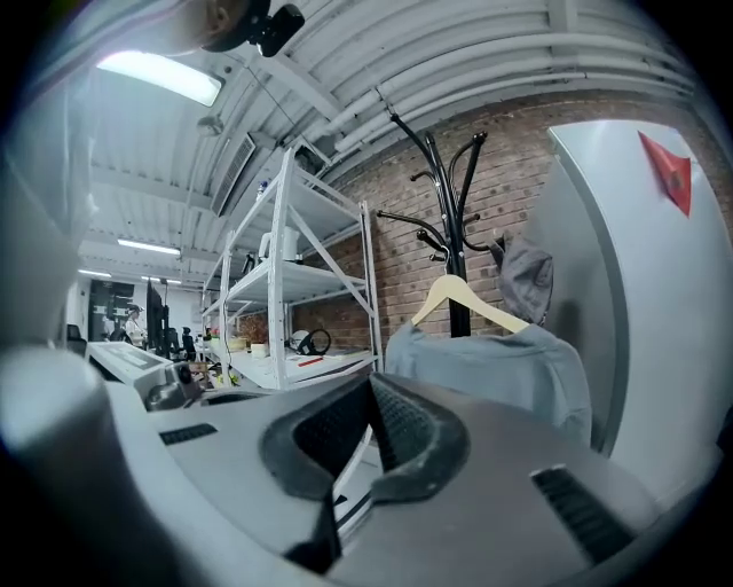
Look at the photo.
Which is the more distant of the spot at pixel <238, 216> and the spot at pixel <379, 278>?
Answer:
The spot at pixel <238, 216>
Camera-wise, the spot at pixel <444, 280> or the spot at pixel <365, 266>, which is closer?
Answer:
The spot at pixel <444, 280>
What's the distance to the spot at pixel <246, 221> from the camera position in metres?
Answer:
About 0.914m
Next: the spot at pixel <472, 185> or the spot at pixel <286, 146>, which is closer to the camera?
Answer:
The spot at pixel <472, 185>
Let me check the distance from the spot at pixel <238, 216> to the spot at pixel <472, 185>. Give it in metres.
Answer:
About 2.468m
